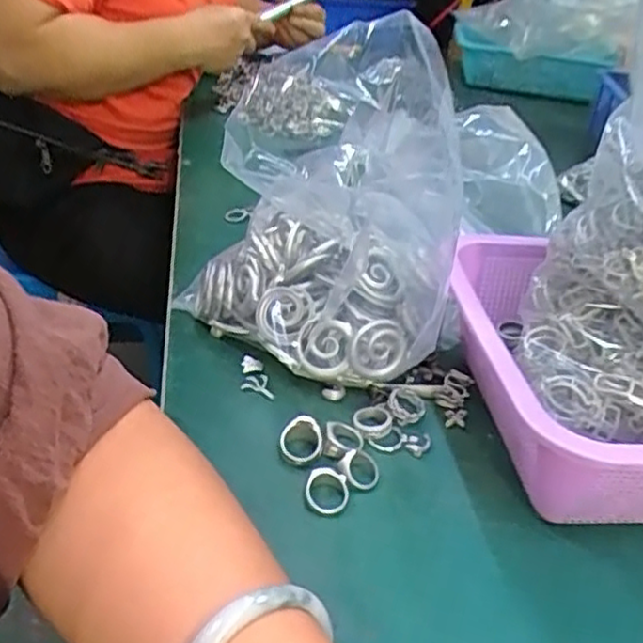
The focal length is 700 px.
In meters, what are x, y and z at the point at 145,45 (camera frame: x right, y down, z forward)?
(-0.193, -0.302, 0.762)

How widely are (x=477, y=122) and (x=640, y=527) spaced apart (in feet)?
1.399

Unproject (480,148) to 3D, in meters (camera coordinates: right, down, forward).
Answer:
(0.155, -0.168, 0.679)

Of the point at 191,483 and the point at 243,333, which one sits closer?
the point at 191,483

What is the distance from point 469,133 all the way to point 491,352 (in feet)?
1.205

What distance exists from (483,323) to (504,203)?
27.9 cm

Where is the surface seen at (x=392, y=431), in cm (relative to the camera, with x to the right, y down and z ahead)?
(4.2, 6.6, 41.7)

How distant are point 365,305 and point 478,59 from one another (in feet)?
2.647

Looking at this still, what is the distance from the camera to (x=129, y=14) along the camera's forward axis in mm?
754

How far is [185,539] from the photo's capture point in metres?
0.263

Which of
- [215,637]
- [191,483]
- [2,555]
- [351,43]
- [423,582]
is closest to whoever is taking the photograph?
[215,637]

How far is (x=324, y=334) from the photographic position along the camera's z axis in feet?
1.430

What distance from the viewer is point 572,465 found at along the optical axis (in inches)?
12.44

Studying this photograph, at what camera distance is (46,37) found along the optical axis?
2.379 feet

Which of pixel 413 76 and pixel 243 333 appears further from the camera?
pixel 243 333

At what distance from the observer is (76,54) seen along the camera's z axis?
74.8 cm

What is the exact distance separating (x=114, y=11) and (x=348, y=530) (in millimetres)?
643

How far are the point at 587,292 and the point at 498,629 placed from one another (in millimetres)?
187

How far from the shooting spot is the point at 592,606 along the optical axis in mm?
338

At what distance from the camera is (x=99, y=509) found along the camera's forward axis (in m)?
0.270

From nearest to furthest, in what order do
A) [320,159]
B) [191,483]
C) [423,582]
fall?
[191,483] → [423,582] → [320,159]

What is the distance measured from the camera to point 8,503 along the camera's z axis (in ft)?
0.835

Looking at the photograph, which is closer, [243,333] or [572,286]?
[572,286]
